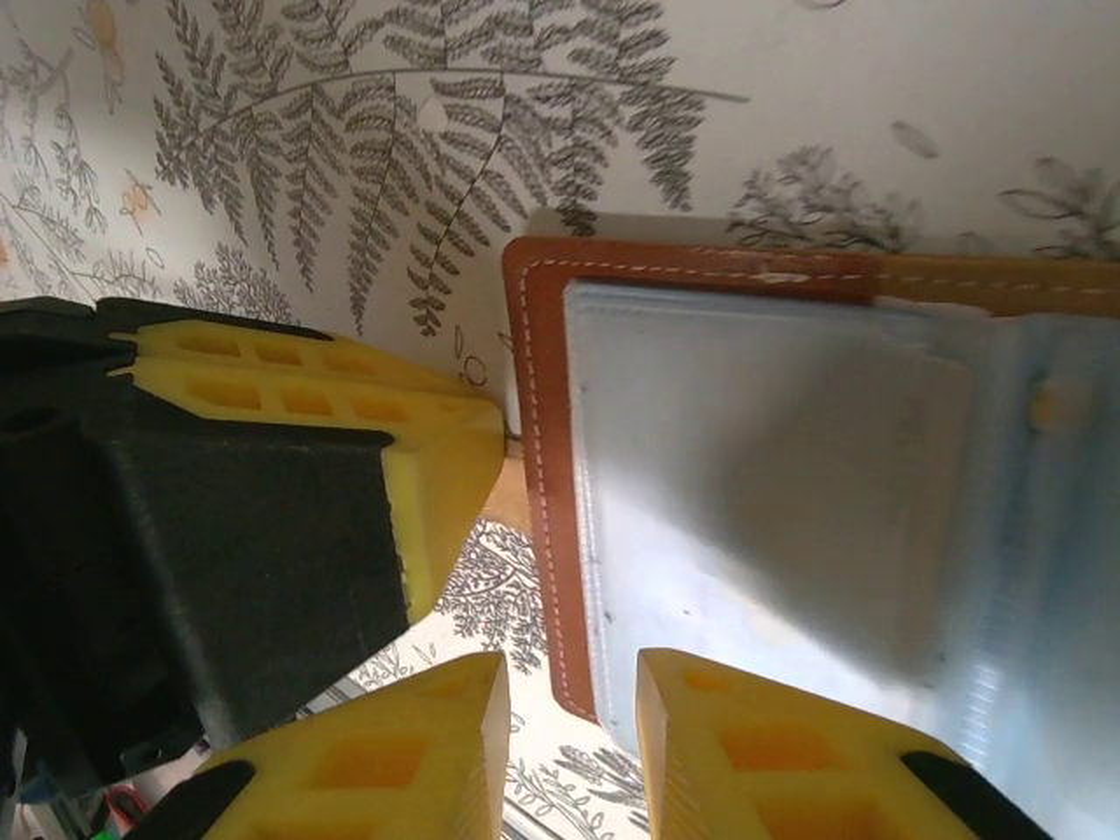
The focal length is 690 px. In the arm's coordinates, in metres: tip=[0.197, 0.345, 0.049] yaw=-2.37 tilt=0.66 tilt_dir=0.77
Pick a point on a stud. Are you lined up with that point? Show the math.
Stud: at (1045, 406)
Spot straight below the gripper: (678, 573)
Gap right in the picture ≈ 0.043 m
Gap up in the picture ≈ 0.041 m
Picture right, in the arm's axes = (cos(yaw), sin(yaw)) = (cos(-2.37), sin(-2.37)) = (-0.717, -0.697)
Picture up, in the arm's axes = (-sin(yaw), cos(yaw)) = (0.697, -0.717)
Move = gap right · picture right + gap up · picture up = 0.043 · (-0.717, -0.697) + 0.041 · (0.697, -0.717) = (-0.002, -0.059) m
Target = tip + move = (0.197, 0.345) + (-0.002, -0.059) = (0.195, 0.286) m
Distance to move = √((-0.002)² + (-0.059)²) = 0.059 m
Lined up (within 0.02 m)? 0.059 ≥ 0.02, so no
